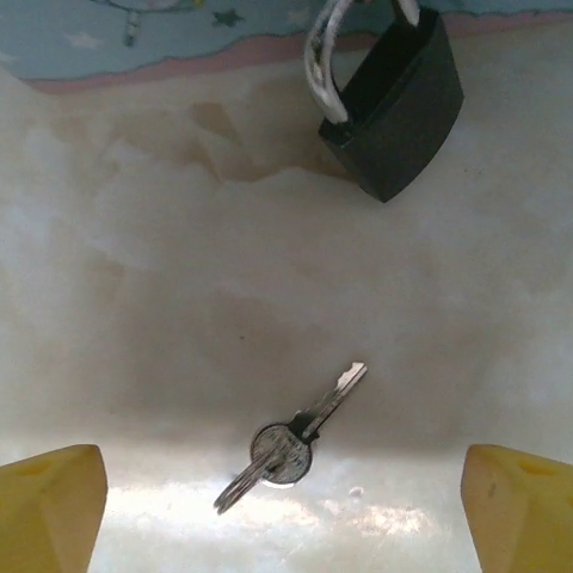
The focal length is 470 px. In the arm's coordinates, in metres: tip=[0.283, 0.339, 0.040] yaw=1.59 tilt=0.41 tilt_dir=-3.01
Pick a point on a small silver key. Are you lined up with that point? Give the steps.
Small silver key: at (279, 448)
Spot straight below the gripper: (289, 420)
Offset right in the picture ≈ -0.002 m
Offset up in the picture ≈ -0.007 m
Picture right, in the arm's axes = (cos(yaw), sin(yaw)) = (cos(1.59), sin(1.59)) = (-0.019, 1.000)
Picture up, in the arm's axes = (-sin(yaw), cos(yaw)) = (-1.000, -0.019)
Move = offset right * picture right + offset up * picture up = -0.002 * (-0.019, 1.000) + (-0.007) * (-1.000, -0.019) = (0.007, -0.002) m
Goal = tip + move = (0.283, 0.339) + (0.007, -0.002) = (0.290, 0.337) m
Distance to move = sqrt(0.007^2 + (-0.002)^2) = 0.007 m
Lined up (within 0.02 m)? 0.007 < 0.02, so yes
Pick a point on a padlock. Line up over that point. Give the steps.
Padlock: at (392, 118)
Spot straight below the gripper: (289, 420)
Offset right in the picture ≈ 0.021 m
Offset up in the picture ≈ 0.070 m
Picture right, in the arm's axes = (cos(yaw), sin(yaw)) = (cos(1.59), sin(1.59)) = (-0.019, 1.000)
Picture up, in the arm's axes = (-sin(yaw), cos(yaw)) = (-1.000, -0.019)
Move = offset right * picture right + offset up * picture up = 0.021 * (-0.019, 1.000) + 0.070 * (-1.000, -0.019) = (-0.070, 0.020) m
Goal = tip + move = (0.283, 0.339) + (-0.070, 0.020) = (0.213, 0.359) m
Distance to move = sqrt((-0.070)^2 + 0.020^2) = 0.073 m
Lined up to begin with (within 0.02 m)? 0.073 >= 0.02, so no
